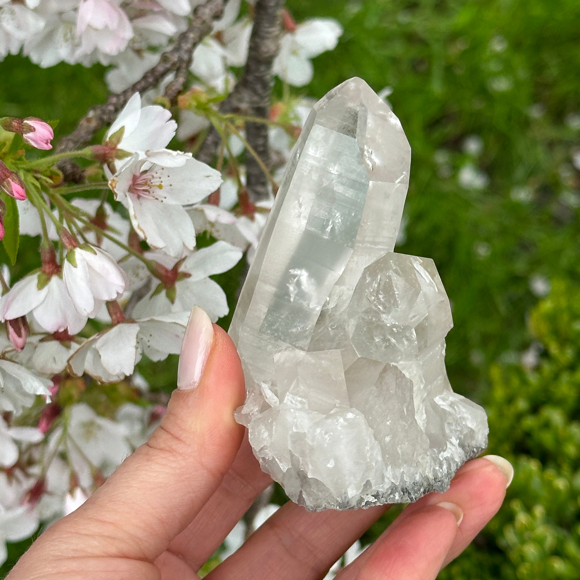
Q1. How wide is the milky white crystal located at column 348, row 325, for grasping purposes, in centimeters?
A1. approximately 5.7 cm

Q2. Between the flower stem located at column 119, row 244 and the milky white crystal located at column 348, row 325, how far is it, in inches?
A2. approximately 2.5 in

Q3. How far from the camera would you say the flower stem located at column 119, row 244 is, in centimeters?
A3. approximately 25.8 cm

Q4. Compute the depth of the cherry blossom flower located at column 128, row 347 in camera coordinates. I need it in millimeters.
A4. approximately 249 mm

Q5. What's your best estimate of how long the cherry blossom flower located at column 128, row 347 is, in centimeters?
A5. approximately 3.2 cm

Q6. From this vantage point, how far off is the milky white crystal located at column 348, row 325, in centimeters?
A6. approximately 25.9 cm

